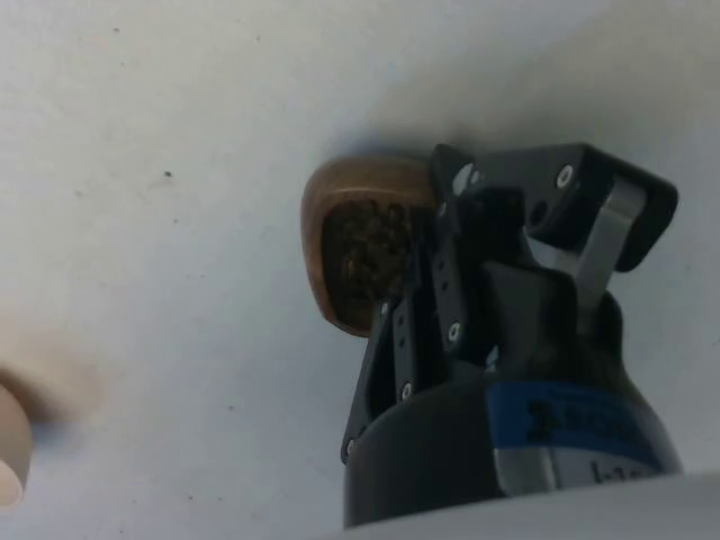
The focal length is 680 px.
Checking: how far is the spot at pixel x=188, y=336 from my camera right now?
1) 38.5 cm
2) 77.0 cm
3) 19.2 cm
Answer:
1) 38.5 cm
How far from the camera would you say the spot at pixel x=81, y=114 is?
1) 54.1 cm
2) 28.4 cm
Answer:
2) 28.4 cm
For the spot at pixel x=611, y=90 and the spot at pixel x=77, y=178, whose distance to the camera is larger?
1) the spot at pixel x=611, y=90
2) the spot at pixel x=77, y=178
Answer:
2) the spot at pixel x=77, y=178
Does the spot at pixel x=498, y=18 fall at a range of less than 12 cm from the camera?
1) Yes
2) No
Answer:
2) No
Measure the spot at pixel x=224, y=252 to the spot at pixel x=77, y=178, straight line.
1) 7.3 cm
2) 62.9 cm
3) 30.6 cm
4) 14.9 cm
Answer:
1) 7.3 cm
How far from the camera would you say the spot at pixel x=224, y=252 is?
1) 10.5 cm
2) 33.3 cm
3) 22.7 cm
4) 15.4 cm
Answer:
2) 33.3 cm
